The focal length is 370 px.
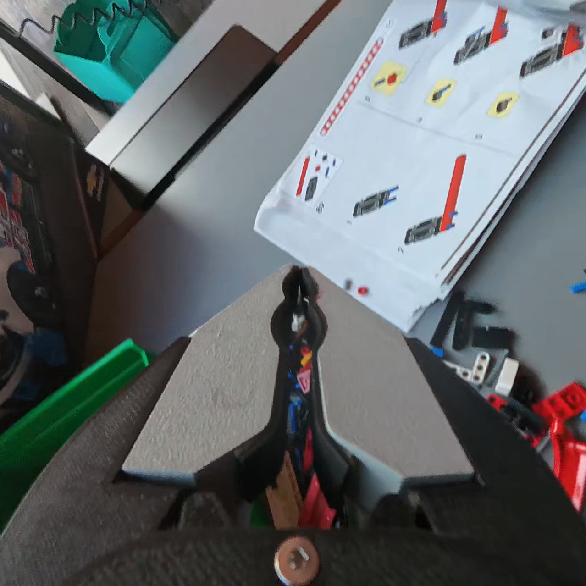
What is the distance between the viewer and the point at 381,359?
8.8 cm

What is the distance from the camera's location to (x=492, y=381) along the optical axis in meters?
0.265

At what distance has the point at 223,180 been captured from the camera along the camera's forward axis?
422mm

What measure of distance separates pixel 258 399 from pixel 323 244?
0.926 feet

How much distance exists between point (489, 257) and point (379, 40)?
0.750ft

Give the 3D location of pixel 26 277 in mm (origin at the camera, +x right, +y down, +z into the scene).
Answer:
(-279, -16, 393)

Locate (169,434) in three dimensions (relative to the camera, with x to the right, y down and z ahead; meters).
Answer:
(-0.024, 0.027, 0.071)

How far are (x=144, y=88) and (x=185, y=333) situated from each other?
0.361m

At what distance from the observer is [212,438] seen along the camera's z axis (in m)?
0.070

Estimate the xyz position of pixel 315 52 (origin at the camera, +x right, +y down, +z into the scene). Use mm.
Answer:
(25, -265, 416)

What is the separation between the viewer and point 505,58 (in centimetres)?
29.9

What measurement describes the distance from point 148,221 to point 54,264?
0.369 ft

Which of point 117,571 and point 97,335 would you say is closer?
point 117,571

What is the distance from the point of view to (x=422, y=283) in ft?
0.977

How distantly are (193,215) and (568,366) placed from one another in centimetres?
37.8

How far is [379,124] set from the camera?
344 mm

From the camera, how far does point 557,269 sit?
269mm

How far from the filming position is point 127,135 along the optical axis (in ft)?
1.679

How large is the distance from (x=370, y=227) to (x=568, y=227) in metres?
0.148
